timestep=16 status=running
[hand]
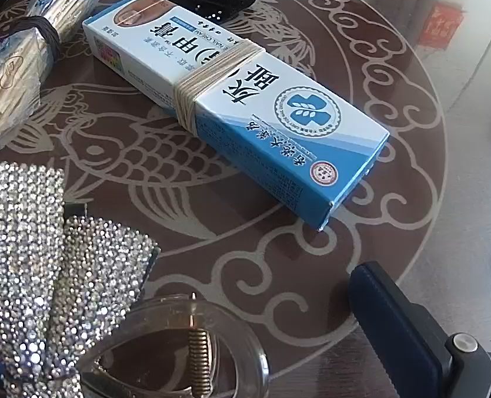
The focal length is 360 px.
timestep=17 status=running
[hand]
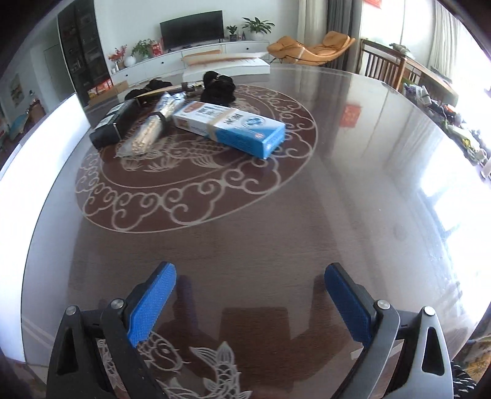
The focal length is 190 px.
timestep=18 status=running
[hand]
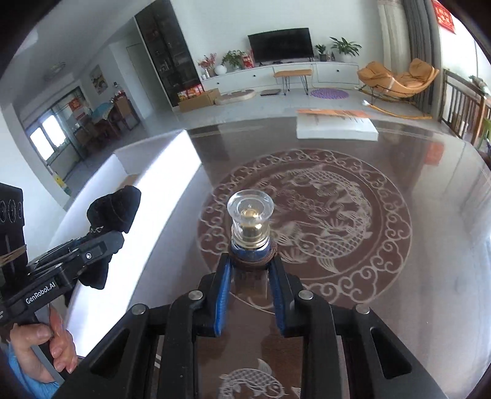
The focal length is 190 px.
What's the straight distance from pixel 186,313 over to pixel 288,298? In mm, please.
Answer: 44 mm
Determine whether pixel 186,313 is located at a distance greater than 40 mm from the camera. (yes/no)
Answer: Yes
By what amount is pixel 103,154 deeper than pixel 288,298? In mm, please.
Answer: 2951 mm
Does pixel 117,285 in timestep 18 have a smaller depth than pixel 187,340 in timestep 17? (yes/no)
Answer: No
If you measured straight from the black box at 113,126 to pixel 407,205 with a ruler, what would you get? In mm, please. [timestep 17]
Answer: 387 mm
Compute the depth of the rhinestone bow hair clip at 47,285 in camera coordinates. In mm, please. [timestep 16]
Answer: 60 mm
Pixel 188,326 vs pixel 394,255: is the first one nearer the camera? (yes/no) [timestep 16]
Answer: Yes
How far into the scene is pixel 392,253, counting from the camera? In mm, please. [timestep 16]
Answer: 133 mm
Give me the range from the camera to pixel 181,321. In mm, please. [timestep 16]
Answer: 102 mm
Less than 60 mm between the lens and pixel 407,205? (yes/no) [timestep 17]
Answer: No
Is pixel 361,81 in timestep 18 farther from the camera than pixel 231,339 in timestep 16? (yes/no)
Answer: Yes
